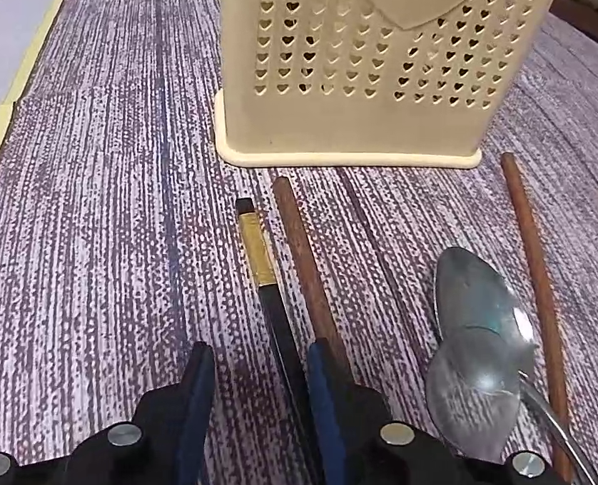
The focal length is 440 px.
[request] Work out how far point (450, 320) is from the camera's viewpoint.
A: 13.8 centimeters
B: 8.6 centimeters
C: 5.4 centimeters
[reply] A
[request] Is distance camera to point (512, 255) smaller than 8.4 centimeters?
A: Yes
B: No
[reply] B
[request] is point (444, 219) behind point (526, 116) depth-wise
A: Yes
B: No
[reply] B
